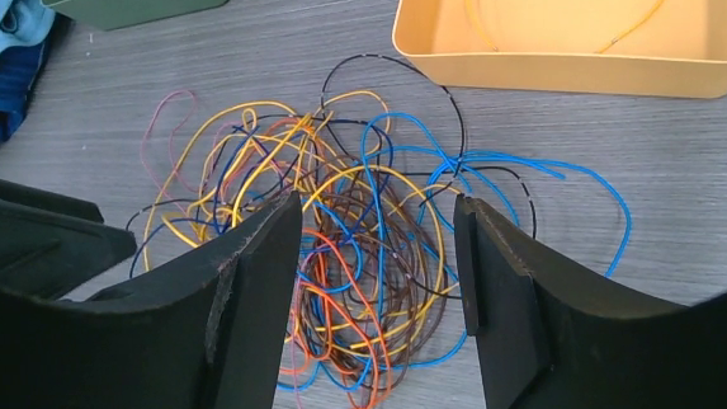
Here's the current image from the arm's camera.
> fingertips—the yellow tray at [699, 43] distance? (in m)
0.229 meters
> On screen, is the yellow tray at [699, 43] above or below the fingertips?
above
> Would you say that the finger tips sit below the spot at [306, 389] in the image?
no
